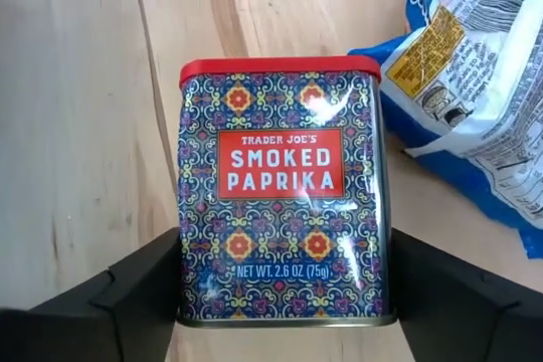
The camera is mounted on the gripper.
The patterned smoked paprika tin at (285, 200) measures 5.8 cm across.
The photo places the red lid at (360, 63) at a depth of 9.3 cm.
In the real scene, the patterned smoked paprika tin at (285, 200) and the red lid at (360, 63) are separated by 4.5 cm, point to point.
